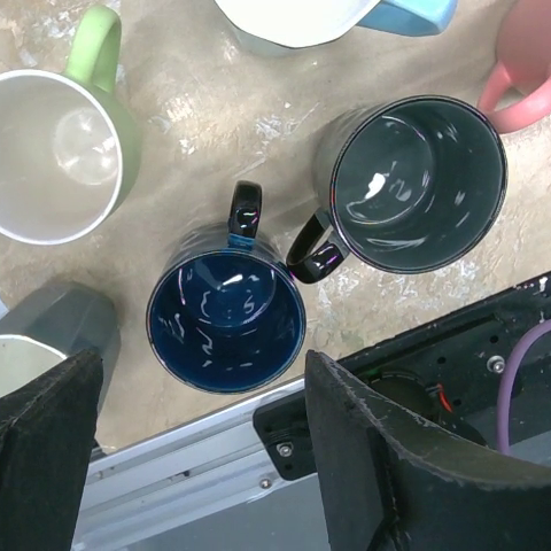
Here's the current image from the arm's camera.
### What is the forward (approach-axis) distance from the jaw tips to the dark glazed mug near (409, 167)? Answer in millimetres. Return JSON.
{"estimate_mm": 186}

### Is the dark glazed mug near (409, 167) leftward or rightward of the gripper? Return JSON.
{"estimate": "right"}

